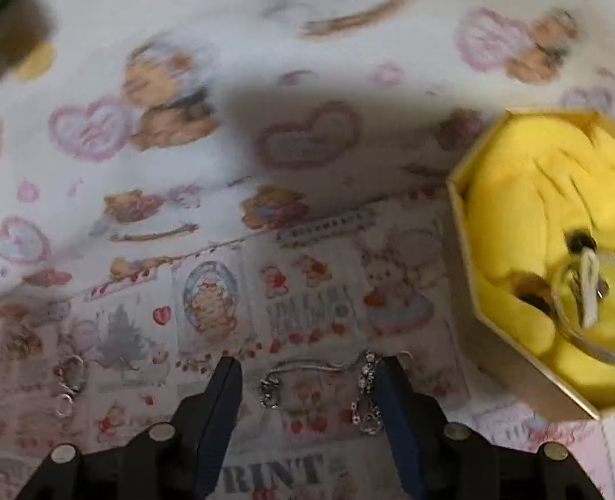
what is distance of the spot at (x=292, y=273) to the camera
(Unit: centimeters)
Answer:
~15 centimeters
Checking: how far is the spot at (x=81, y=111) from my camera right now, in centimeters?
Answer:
~7 centimeters
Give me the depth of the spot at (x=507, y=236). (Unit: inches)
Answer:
~4 inches
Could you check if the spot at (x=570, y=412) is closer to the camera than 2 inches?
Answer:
nope
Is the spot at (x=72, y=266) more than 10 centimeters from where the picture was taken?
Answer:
yep
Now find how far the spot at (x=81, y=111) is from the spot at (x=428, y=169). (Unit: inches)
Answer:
~5 inches
